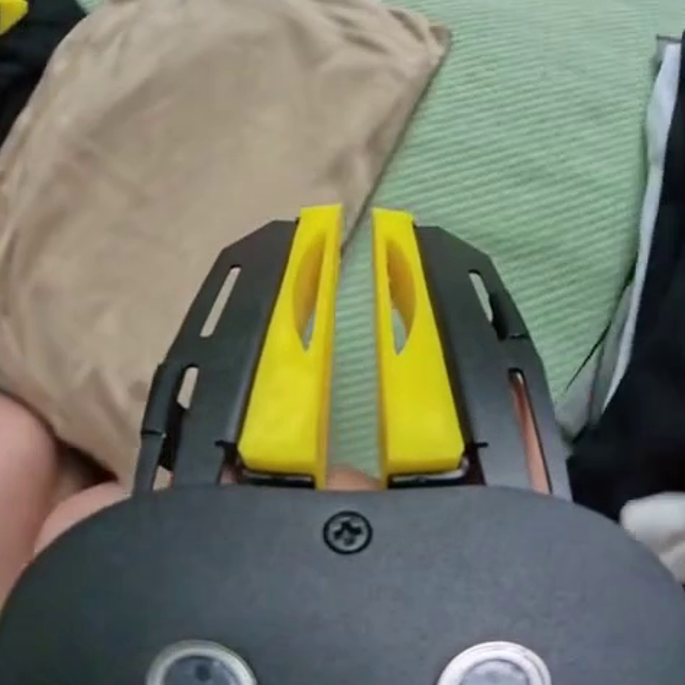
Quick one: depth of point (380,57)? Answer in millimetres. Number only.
215
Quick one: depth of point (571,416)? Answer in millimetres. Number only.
207
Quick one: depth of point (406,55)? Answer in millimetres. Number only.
212
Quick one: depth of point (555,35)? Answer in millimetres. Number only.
208
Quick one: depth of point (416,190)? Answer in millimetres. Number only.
215
